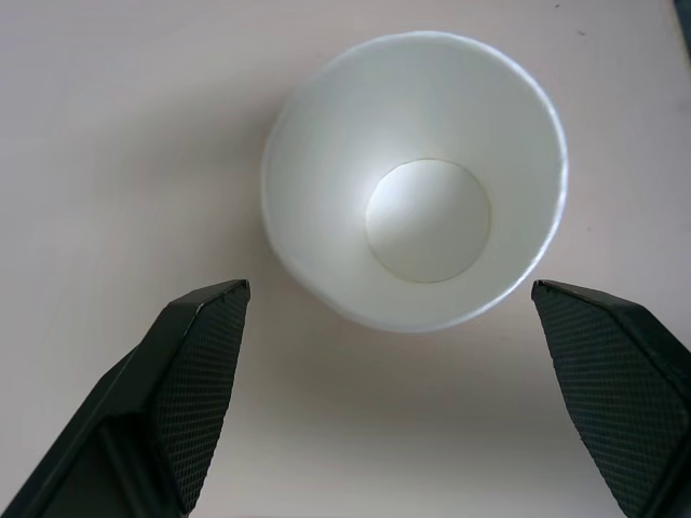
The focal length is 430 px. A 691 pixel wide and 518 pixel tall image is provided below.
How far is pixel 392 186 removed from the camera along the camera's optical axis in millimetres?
194

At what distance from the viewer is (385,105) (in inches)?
5.58

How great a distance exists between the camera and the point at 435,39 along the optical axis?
4.48 inches

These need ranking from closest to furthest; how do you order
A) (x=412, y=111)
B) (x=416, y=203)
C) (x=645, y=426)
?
(x=645, y=426), (x=412, y=111), (x=416, y=203)

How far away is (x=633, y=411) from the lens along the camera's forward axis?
69mm

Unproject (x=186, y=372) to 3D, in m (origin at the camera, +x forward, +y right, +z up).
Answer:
(0.068, -0.025, -0.018)

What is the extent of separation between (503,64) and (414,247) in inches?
3.47

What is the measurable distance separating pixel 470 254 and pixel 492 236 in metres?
0.01

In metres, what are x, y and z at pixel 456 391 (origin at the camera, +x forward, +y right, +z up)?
(0.180, 0.047, -0.056)

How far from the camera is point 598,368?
78mm

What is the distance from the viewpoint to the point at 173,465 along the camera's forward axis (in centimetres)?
6.4

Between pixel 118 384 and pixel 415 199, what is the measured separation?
15.4cm

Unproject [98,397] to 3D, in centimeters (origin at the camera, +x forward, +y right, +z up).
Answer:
(6.0, -3.5, -2.0)

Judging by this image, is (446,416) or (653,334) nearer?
(653,334)

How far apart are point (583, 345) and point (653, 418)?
19 millimetres

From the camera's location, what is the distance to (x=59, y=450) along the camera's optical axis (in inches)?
2.16

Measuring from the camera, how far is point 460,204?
18.7 centimetres

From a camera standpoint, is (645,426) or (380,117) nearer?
(645,426)

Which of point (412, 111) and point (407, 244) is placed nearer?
point (412, 111)

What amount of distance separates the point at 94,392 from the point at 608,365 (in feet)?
0.28

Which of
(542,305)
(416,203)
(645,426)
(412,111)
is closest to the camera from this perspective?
(645,426)

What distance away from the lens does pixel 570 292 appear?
0.289 ft

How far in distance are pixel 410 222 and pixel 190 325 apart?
13.7cm
